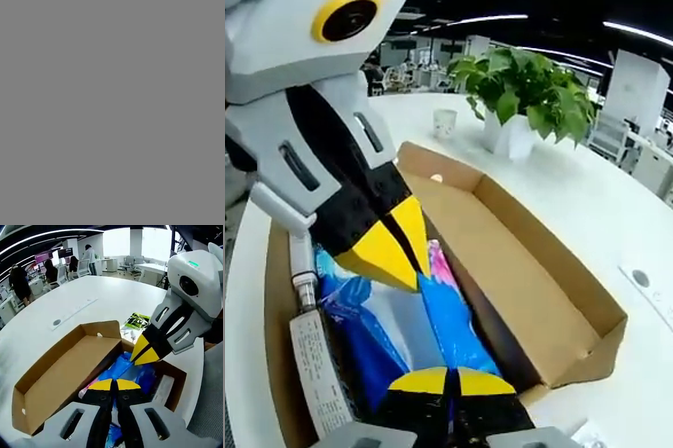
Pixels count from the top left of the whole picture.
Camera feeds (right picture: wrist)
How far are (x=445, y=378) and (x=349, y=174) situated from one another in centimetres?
10.5

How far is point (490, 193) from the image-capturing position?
368mm

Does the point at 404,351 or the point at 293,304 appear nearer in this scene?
the point at 404,351

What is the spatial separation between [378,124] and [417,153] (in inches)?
7.80

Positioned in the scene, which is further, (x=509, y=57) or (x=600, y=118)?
(x=600, y=118)

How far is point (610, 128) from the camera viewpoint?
7.939 feet

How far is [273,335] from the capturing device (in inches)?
4.98

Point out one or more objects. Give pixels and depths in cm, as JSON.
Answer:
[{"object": "lid", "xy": [528, 280], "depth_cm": 23.9}, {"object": "shoe box", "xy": [278, 338], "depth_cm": 13.1}, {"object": "potted plant", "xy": [528, 91], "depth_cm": 46.5}]

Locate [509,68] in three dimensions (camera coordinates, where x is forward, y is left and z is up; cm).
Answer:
(43.4, -12.7, 34.1)

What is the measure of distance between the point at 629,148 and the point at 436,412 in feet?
11.549

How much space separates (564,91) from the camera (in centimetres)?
42.9

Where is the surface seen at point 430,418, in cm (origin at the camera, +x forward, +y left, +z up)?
(5.7, 0.6, -6.0)

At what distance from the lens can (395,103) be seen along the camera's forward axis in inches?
45.42

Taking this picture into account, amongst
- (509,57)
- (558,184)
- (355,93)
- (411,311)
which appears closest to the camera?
(355,93)

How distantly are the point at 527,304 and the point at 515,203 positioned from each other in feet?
0.544

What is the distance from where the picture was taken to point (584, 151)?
864 mm

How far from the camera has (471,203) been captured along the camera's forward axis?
1.146 feet

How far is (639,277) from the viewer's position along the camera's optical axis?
0.314 meters
